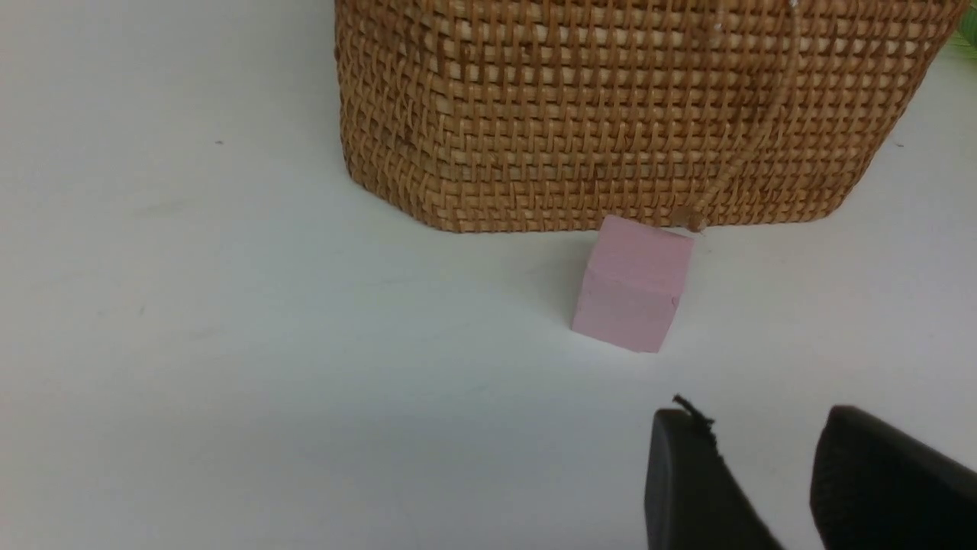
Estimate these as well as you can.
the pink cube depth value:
24.5 cm
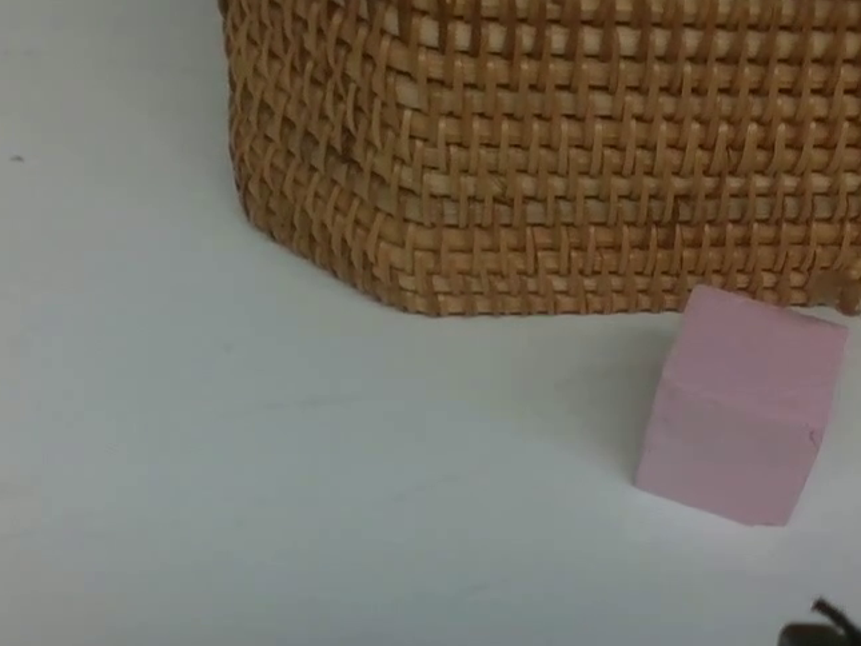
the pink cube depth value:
24.4 cm
